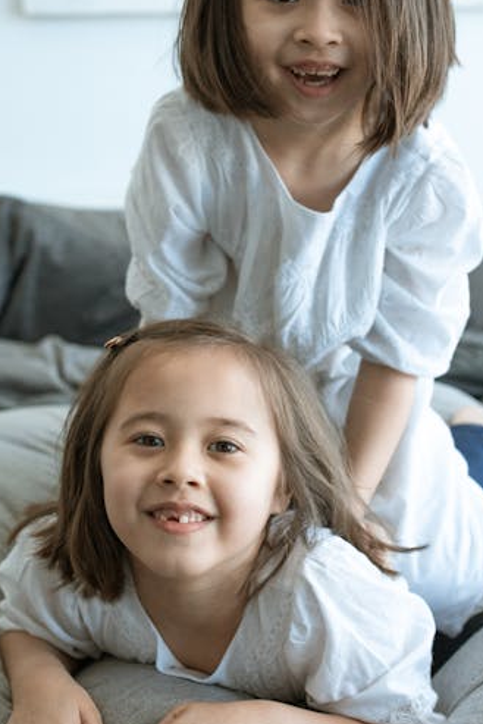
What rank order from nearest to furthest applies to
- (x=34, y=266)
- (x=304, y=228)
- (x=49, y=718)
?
(x=49, y=718), (x=304, y=228), (x=34, y=266)

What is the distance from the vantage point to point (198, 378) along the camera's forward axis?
47.4 inches

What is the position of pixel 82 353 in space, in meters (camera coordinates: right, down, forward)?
(-0.33, -0.02, 2.63)

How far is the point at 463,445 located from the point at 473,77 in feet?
5.57

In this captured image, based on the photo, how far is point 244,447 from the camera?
120 cm

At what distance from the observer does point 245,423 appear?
3.95 ft

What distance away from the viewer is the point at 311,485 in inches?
50.8

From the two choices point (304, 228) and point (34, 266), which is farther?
point (34, 266)

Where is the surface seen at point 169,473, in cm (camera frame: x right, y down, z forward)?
(-6, 10, 115)

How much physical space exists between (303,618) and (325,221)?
0.46m

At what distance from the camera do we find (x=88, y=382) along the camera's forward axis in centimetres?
132

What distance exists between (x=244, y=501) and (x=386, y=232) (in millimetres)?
437

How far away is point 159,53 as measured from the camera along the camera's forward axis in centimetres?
321

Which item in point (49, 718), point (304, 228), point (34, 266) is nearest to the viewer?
point (49, 718)

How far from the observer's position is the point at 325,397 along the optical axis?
1.57m

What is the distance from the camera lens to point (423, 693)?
1253 millimetres

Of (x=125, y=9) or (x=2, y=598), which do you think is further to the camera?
(x=125, y=9)

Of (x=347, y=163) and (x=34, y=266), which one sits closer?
(x=347, y=163)

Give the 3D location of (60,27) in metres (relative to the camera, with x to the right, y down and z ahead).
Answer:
(-0.46, -0.86, 3.19)

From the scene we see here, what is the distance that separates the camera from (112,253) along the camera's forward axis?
2.84m

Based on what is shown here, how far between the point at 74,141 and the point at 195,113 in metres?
1.85

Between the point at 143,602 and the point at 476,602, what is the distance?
48 centimetres

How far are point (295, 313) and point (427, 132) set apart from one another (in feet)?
0.84
